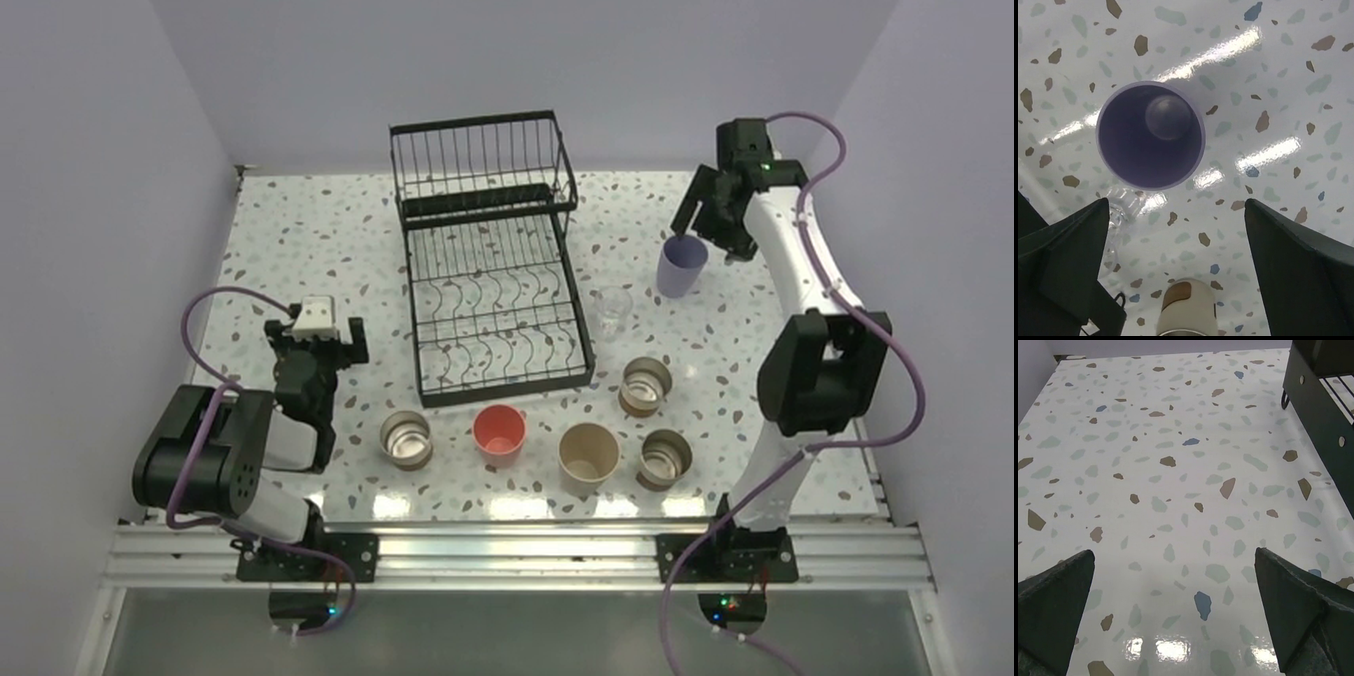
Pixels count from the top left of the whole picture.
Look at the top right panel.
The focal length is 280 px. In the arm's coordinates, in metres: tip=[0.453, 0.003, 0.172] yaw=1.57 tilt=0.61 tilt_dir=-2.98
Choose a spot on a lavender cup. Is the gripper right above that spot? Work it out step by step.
Lavender cup: pixel (1150, 135)
Going straight down, the gripper lands at: (1184, 177)
Gap right in the picture ≈ -0.047 m
Gap up in the picture ≈ 0.016 m
Picture right, in the arm's axes = (cos(yaw), sin(yaw)) = (cos(1.57), sin(1.57)) = (0.001, 1.000)
Picture up, in the arm's axes = (-sin(yaw), cos(yaw)) = (-1.000, 0.001)
Move = gap right × picture right + gap up × picture up = -0.047 × (0.001, 1.000) + 0.016 × (-1.000, 0.001) = (-0.016, -0.047) m
Goal = tip + move = (0.453, 0.003) + (-0.016, -0.047) = (0.437, -0.044) m
Length of the move = √((-0.016)² + (-0.047)²) = 0.050 m
Lined up (within 0.02 m)? 0.050 ≥ 0.02, so no
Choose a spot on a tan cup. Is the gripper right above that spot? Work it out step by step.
Tan cup: pixel (1191, 315)
Going straight down, the gripper lands at: (1184, 177)
Gap right in the picture ≈ 0.003 m
Gap up in the picture ≈ -0.171 m
Picture right, in the arm's axes = (cos(yaw), sin(yaw)) = (cos(1.57), sin(1.57)) = (0.001, 1.000)
Picture up, in the arm's axes = (-sin(yaw), cos(yaw)) = (-1.000, 0.001)
Move = gap right × picture right + gap up × picture up = 0.003 × (0.001, 1.000) + (-0.171) × (-1.000, 0.001) = (0.171, 0.003) m
Goal = tip + move = (0.453, 0.003) + (0.171, 0.003) = (0.624, 0.006) m
Length of the move = √(0.171² + 0.003²) = 0.171 m
Lined up (within 0.02 m)? 0.171 ≥ 0.02, so no
